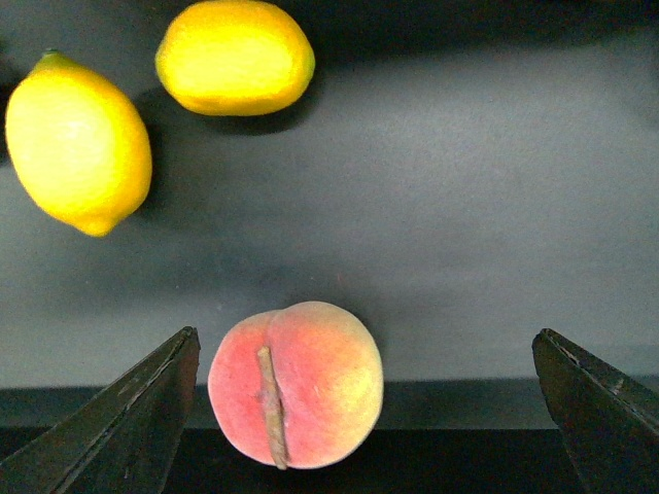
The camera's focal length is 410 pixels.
Does the peach at (295,383) lie closer than 10 centimeters to the tips of the claw?

yes

